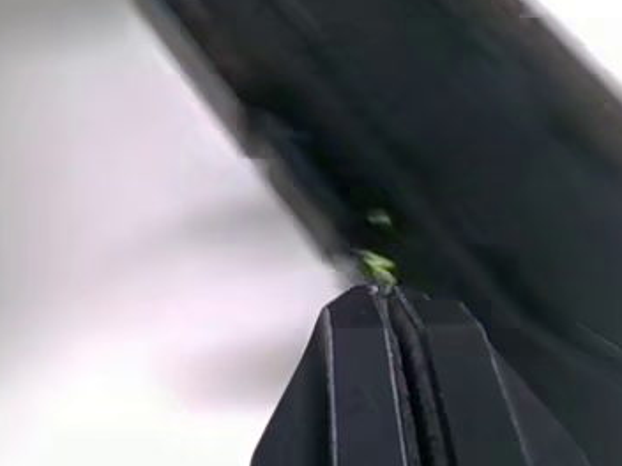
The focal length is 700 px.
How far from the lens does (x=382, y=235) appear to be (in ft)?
0.415

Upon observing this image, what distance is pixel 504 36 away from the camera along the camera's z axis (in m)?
0.146

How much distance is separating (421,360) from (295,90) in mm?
81

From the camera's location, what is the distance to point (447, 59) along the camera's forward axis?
0.469ft

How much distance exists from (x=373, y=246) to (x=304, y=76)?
3.9 centimetres

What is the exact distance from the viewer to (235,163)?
6.88 inches

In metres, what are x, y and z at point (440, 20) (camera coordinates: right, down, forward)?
(0.027, -0.043, 0.147)

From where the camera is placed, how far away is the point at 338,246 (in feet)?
0.426

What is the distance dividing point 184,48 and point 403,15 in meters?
0.047

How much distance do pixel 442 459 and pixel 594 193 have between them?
3.28 inches

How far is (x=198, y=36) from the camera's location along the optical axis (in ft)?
0.485

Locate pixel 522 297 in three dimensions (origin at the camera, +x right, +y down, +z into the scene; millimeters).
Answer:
(36, 11, 120)

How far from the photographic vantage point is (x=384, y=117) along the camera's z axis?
0.137 m

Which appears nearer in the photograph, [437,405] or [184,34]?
[437,405]

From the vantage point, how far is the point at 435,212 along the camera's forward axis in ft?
0.420

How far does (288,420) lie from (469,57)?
0.324 feet

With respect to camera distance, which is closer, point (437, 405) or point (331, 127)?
point (437, 405)

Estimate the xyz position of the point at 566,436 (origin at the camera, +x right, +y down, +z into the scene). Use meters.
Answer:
(0.024, 0.019, 0.065)

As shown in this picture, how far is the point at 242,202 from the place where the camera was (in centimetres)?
17.1

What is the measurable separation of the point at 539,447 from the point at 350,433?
0.056 feet
